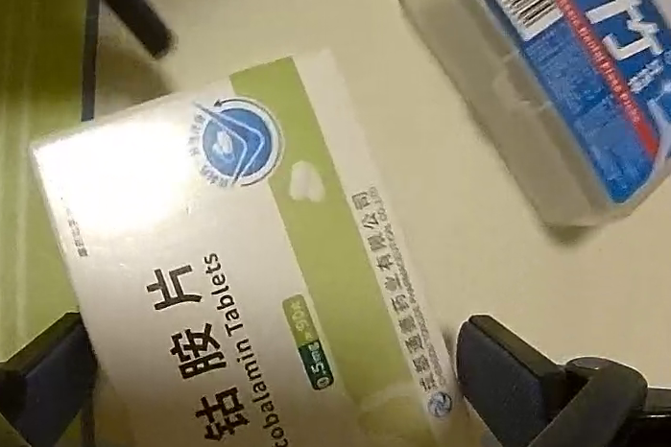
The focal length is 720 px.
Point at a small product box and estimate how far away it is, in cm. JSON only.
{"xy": [244, 277], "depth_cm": 12.0}
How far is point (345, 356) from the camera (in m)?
0.120
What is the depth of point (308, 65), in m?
0.131
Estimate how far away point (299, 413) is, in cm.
11.6
